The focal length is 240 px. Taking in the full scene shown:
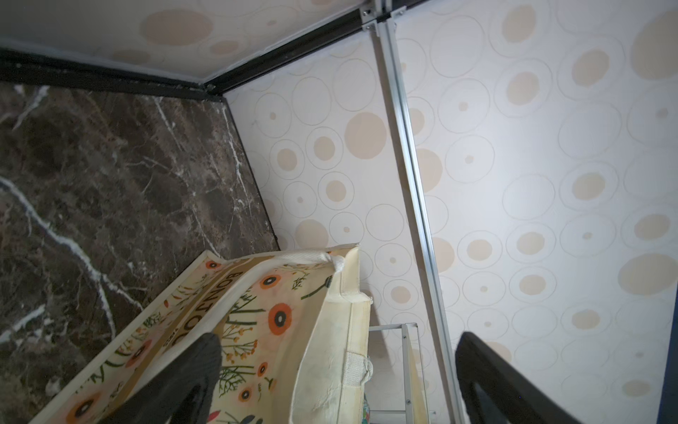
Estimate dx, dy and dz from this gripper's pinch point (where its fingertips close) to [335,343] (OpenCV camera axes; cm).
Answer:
(0.1, 12.7, 25.1)

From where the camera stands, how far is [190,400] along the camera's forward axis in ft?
0.263

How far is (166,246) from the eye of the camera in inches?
15.47

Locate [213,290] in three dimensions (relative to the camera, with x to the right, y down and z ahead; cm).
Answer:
(-16.5, 9.8, 32.0)

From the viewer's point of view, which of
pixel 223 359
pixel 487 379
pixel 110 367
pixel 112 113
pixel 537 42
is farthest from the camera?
pixel 537 42

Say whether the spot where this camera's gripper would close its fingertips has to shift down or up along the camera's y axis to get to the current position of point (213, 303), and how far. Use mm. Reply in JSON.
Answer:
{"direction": "down", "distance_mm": 50}

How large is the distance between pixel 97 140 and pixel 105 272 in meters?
0.170

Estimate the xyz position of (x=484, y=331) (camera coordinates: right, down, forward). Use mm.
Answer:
(430, 322, 685)

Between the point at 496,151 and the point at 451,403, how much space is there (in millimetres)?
738

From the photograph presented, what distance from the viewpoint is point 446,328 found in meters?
0.676

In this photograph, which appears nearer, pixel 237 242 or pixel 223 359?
pixel 223 359

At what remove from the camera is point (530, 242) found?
0.580m

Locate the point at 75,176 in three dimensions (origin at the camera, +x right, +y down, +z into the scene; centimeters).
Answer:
(-33.0, -4.2, 29.9)

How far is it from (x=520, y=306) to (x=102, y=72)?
1022mm

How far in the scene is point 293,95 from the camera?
601 millimetres

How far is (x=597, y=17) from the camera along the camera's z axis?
0.433 meters

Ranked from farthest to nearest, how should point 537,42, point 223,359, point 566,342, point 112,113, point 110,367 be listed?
point 566,342, point 537,42, point 112,113, point 110,367, point 223,359

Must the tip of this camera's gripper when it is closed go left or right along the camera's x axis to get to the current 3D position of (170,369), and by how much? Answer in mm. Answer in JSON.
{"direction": "left", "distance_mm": 52}

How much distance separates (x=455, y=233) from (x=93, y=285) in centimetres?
69.4

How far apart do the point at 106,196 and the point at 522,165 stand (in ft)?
2.529

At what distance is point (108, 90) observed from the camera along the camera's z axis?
353 mm

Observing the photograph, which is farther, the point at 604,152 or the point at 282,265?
the point at 604,152

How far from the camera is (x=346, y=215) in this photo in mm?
677

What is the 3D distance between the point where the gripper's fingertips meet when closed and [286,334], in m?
0.157

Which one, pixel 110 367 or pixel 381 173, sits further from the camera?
pixel 381 173

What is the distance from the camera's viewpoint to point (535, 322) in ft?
2.098

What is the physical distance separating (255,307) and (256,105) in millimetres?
528
